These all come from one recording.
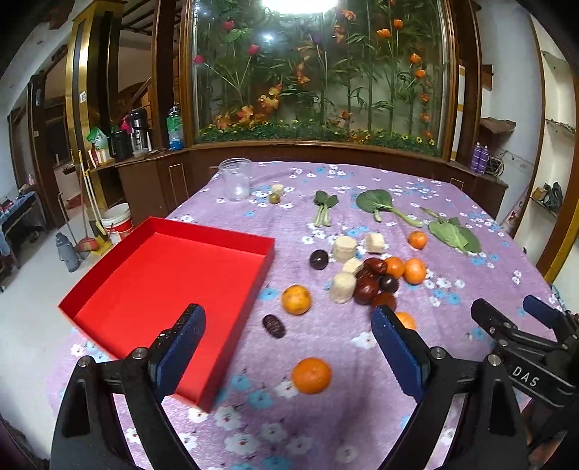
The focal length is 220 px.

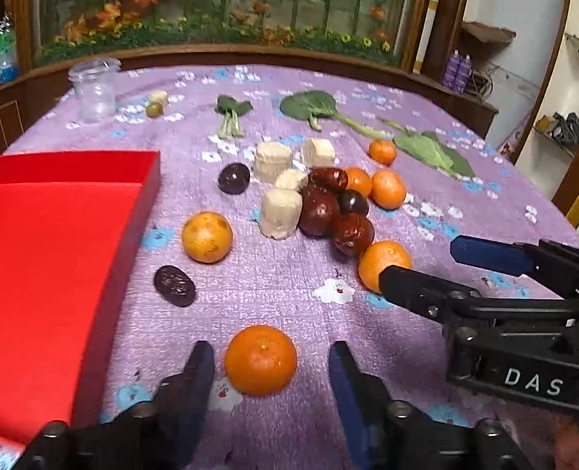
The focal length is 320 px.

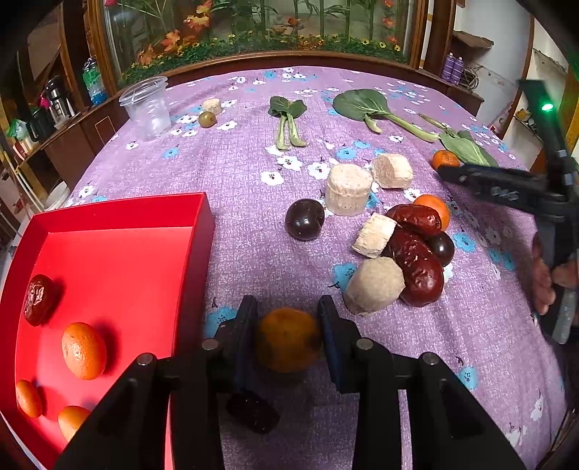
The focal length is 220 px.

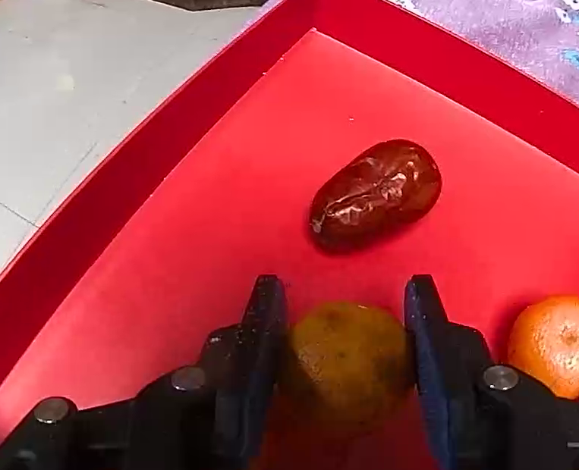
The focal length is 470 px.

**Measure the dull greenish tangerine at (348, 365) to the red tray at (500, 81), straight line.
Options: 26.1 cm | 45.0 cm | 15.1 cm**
15.1 cm

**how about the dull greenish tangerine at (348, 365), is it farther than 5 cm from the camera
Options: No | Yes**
Yes

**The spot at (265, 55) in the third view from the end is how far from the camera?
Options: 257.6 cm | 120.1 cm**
120.1 cm

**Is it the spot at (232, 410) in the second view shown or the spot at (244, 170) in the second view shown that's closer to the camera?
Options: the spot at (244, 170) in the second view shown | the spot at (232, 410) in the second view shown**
the spot at (232, 410) in the second view shown

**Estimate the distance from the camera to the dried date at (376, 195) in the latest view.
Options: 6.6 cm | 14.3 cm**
14.3 cm

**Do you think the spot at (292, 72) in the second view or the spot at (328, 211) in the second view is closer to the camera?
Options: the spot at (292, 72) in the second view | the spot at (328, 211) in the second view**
the spot at (328, 211) in the second view

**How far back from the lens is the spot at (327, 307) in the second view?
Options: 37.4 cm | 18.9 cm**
18.9 cm

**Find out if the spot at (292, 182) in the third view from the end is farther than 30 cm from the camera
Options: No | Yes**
No

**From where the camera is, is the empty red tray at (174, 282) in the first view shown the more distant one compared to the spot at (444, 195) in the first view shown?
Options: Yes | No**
No

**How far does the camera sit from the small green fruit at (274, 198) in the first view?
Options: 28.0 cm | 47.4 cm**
47.4 cm

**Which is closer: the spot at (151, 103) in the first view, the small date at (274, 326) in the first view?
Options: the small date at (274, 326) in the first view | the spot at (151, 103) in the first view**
the small date at (274, 326) in the first view

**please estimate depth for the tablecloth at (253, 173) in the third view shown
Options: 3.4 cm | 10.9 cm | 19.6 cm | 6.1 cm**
19.6 cm

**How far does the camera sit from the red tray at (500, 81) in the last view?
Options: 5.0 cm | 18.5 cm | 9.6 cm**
18.5 cm

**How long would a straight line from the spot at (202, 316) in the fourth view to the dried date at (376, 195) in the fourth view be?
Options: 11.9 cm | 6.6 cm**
6.6 cm

